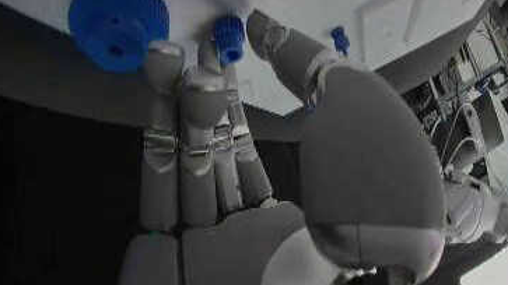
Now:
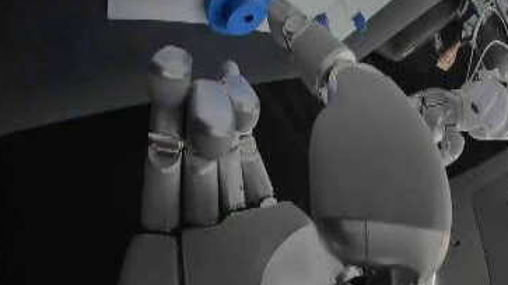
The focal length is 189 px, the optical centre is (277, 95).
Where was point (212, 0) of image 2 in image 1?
[77, 12]
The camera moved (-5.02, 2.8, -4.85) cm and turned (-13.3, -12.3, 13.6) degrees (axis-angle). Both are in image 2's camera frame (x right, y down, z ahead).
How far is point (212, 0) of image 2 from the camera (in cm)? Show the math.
Same point in image 1: (77, 12)
Lens distortion: too large to triangulate
Depth ≈ 12.5 cm
